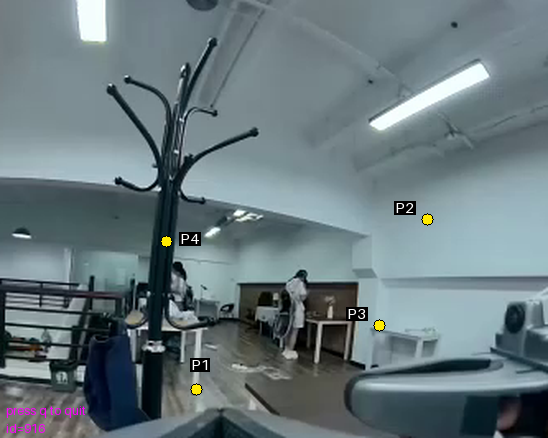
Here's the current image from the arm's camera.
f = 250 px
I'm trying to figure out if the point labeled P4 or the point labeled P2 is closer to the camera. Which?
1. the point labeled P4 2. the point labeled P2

1

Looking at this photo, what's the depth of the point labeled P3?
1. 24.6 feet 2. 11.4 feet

2

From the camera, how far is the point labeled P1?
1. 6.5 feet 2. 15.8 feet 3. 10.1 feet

1

